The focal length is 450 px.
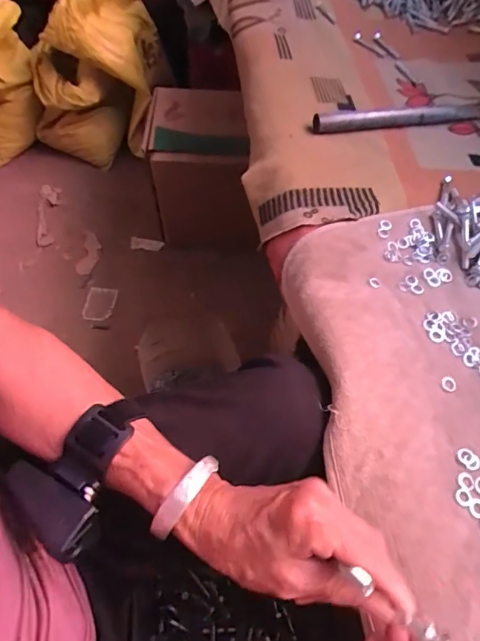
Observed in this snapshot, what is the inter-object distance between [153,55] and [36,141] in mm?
341

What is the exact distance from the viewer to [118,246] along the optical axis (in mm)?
998

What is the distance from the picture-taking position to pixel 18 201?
1.02m

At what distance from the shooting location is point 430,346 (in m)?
0.40

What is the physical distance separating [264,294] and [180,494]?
620 millimetres

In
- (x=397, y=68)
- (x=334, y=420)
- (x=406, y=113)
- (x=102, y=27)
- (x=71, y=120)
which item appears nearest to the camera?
(x=334, y=420)

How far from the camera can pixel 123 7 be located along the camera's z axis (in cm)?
92.5

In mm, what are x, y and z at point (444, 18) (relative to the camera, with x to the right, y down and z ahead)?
(312, -459, 667)

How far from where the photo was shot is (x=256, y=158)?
0.53 meters

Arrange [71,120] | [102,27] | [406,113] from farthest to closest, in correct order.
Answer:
[71,120], [102,27], [406,113]

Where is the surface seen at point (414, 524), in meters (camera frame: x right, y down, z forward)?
(0.124, 0.144, 0.327)

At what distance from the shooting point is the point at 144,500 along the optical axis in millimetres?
298

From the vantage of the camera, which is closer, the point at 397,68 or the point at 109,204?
the point at 397,68

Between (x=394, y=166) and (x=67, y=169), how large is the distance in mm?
837

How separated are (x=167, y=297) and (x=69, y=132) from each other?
1.536 feet

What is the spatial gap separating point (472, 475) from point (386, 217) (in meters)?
0.25

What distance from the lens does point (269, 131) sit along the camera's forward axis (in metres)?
0.53

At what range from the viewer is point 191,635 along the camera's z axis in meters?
0.60

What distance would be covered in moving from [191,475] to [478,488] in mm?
216

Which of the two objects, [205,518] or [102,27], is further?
[102,27]

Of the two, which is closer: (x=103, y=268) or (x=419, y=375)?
(x=419, y=375)

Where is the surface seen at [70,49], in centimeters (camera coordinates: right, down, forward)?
(-33.4, -53.4, 87.3)

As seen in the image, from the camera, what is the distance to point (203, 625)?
0.61m
